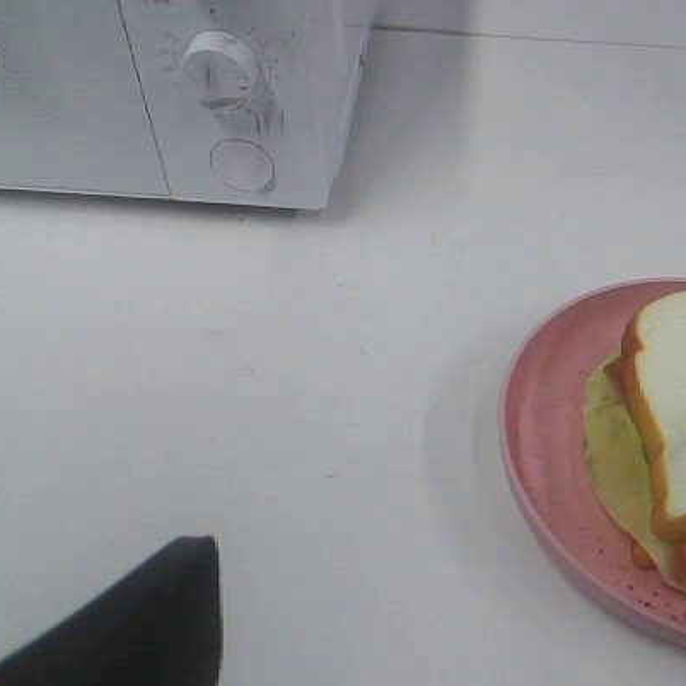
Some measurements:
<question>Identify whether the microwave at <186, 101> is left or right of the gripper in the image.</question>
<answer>left</answer>
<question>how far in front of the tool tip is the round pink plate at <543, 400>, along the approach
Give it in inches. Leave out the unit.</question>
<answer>12</answer>
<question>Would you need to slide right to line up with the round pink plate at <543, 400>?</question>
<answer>Yep</answer>
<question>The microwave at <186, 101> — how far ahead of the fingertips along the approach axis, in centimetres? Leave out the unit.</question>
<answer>38</answer>
